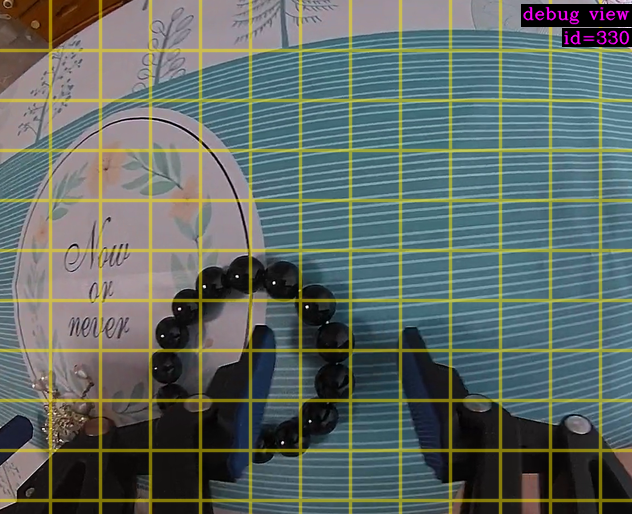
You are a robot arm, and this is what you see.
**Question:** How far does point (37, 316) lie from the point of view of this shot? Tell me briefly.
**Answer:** That's 16.7 cm.

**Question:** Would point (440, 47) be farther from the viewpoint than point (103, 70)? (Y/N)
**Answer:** N.

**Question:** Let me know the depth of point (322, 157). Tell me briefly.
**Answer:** Roughly 14.2 cm from the viewpoint.

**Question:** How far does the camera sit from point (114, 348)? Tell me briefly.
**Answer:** Around 15.1 cm.

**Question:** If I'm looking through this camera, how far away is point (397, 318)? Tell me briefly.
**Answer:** About 12.7 cm.

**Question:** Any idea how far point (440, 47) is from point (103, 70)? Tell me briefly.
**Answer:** ~21.5 cm

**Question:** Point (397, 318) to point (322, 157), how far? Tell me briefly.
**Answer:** I'd say 7.2 cm.

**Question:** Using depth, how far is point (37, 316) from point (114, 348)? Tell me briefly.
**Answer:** approx 7.8 cm

